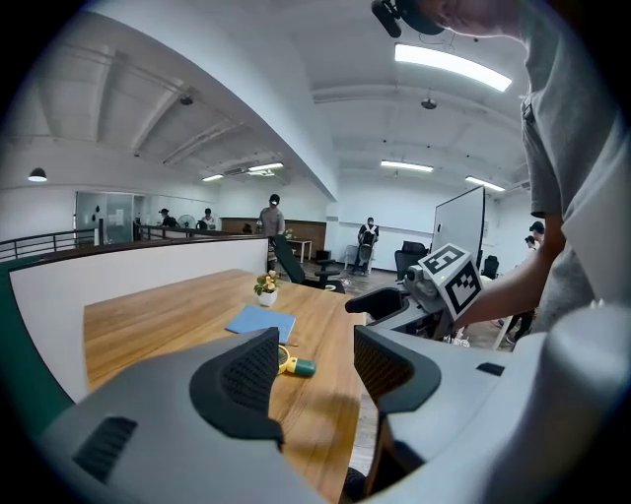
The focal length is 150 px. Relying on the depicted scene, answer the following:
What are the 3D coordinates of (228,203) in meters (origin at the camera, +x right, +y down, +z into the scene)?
(-3.634, -2.102, 5.517)

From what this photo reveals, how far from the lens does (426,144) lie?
2527 millimetres

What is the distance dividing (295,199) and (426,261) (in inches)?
201.94

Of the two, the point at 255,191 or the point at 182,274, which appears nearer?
the point at 182,274

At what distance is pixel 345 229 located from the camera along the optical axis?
4554 millimetres

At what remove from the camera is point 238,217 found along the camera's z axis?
5.44 meters

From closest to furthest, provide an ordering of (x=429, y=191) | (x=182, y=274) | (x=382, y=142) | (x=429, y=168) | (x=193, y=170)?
(x=182, y=274)
(x=429, y=168)
(x=382, y=142)
(x=429, y=191)
(x=193, y=170)

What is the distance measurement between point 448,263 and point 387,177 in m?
4.98

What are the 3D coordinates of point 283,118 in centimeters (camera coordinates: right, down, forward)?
(-38.0, -159.9, 138.2)

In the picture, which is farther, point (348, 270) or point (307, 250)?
point (307, 250)

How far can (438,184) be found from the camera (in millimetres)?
3632

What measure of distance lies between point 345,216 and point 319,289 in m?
3.96

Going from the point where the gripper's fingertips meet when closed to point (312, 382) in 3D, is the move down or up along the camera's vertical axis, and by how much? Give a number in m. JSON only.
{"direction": "down", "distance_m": 0.256}

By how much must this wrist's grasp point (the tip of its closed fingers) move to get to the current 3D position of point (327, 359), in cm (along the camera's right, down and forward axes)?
(2.7, 25.0, 26.2)

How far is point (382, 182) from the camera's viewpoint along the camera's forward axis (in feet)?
13.47

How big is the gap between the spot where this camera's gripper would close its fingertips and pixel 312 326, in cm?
47.4

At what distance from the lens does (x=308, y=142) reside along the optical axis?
6.779ft

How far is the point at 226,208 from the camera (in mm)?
5565

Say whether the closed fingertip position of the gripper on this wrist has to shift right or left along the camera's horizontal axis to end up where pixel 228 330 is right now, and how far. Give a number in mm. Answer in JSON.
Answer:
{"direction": "left", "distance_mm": 299}

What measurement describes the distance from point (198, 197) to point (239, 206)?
1.94 metres

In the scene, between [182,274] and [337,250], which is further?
[337,250]

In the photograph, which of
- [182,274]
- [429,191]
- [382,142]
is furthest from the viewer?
[429,191]

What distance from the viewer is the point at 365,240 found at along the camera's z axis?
3.87 meters

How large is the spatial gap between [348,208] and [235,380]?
15.629 ft

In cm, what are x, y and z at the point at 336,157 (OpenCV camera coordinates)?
(58.4, -267.2, 371.5)

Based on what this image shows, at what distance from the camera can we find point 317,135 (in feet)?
7.74

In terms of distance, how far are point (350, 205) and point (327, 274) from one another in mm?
3595
